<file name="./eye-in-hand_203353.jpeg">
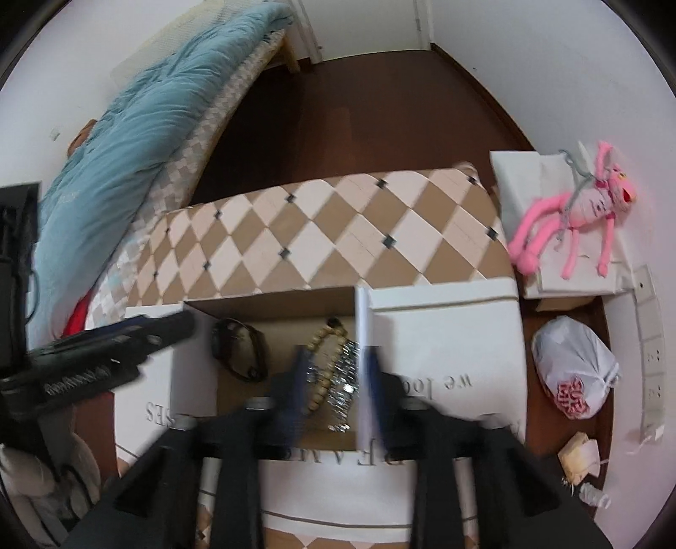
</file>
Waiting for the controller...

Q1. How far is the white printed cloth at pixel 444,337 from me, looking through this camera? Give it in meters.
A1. About 0.230 m from the camera.

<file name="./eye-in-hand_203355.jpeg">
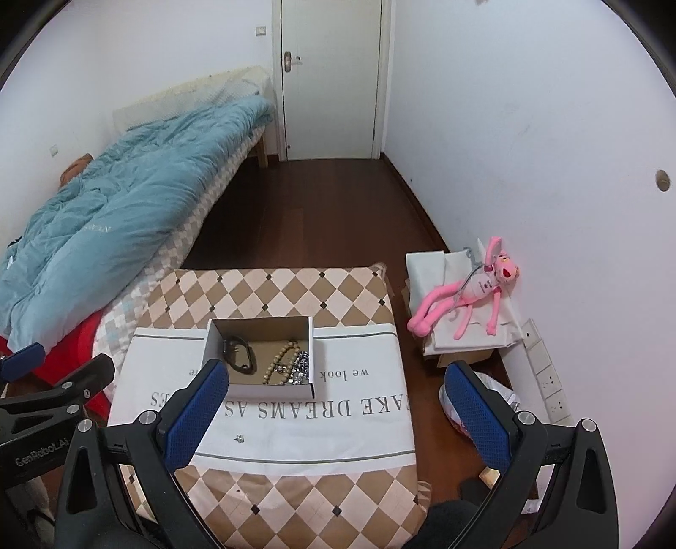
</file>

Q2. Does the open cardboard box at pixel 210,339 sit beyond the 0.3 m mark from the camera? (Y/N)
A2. Y

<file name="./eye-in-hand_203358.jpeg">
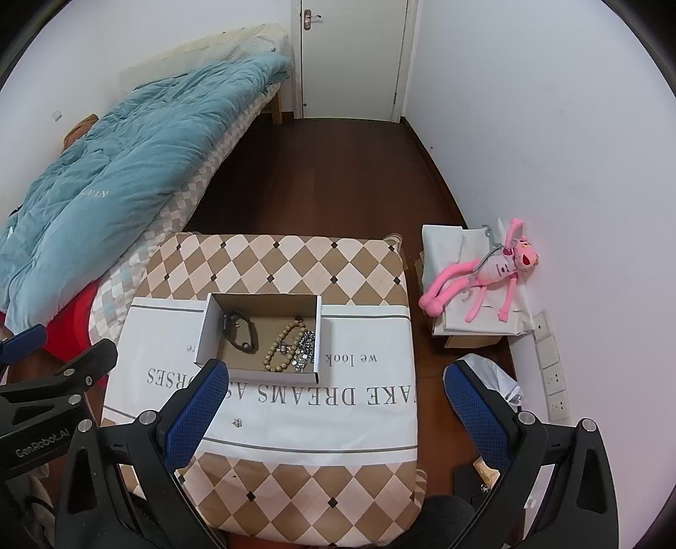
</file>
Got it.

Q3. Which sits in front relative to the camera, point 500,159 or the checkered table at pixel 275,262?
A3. The closer one is the checkered table at pixel 275,262.

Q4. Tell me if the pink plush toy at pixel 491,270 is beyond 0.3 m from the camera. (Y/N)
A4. Y

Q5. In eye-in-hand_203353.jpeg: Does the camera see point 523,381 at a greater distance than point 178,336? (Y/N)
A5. Y

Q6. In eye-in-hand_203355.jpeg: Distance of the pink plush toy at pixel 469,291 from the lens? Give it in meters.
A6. The camera is 0.828 m from the pink plush toy at pixel 469,291.

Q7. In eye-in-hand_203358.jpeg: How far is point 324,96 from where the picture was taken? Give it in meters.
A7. Roughly 1.778 m.

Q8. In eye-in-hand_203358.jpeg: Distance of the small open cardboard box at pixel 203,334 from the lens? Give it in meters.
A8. I'd estimate 0.353 m.

